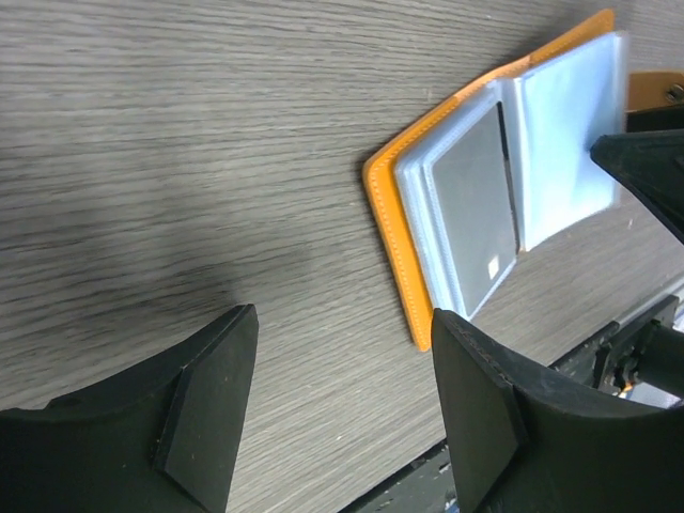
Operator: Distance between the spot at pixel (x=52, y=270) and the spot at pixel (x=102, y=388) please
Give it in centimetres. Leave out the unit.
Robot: 5.1
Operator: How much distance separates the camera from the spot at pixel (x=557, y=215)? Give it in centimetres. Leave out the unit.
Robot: 24.7
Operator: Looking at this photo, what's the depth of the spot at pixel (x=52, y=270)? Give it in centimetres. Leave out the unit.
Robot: 11.6
